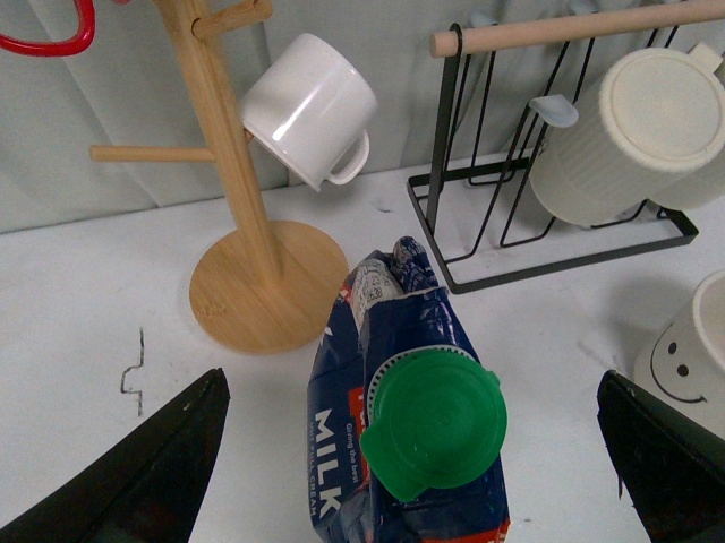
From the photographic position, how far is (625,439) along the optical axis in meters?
0.088

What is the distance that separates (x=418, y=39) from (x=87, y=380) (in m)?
0.343

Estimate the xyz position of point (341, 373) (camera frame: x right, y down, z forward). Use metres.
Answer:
(-0.008, 0.038, 0.180)

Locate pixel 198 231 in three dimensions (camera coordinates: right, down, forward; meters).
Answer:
(-0.148, -0.043, 0.410)

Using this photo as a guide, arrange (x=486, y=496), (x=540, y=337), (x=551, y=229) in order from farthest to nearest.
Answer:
(x=551, y=229)
(x=540, y=337)
(x=486, y=496)

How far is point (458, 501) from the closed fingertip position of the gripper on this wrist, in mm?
35

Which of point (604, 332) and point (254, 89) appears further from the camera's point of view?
point (604, 332)

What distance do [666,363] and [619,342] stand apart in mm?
65

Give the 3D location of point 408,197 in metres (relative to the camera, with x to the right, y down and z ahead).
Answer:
(0.044, -0.077, 0.430)

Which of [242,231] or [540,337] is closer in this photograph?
[242,231]

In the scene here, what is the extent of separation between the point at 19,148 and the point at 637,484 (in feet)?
1.323

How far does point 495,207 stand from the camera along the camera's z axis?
0.409 meters

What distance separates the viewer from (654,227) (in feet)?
1.321

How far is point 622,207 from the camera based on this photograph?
290 mm

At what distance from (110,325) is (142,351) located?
0.039 m

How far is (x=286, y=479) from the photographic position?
28.4 centimetres

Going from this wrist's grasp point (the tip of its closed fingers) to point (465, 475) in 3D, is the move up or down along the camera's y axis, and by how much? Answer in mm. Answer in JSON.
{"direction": "down", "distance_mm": 21}

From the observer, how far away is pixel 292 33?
290 mm

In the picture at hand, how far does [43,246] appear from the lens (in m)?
0.402

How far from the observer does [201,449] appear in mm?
86

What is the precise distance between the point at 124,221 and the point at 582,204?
386mm

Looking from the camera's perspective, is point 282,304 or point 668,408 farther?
point 282,304

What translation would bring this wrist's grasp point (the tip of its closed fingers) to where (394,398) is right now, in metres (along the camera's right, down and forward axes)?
(-0.002, 0.005, -0.003)

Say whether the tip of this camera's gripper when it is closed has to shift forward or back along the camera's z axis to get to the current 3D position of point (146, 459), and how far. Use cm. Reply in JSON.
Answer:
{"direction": "back", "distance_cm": 3.1}

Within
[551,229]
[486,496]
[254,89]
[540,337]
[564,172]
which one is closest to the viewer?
[486,496]

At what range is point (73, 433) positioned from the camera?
304 millimetres

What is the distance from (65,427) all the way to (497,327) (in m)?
0.317
